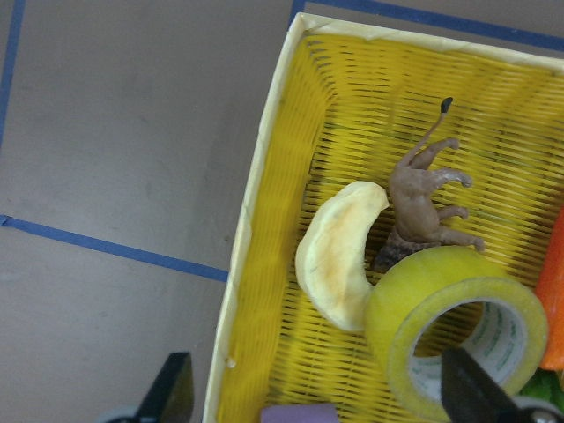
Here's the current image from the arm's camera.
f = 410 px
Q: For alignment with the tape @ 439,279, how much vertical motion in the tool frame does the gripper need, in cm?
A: Up by 0.7 cm.
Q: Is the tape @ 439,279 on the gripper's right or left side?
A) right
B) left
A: A
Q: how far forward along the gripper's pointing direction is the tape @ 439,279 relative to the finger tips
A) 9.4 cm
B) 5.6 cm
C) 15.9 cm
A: A
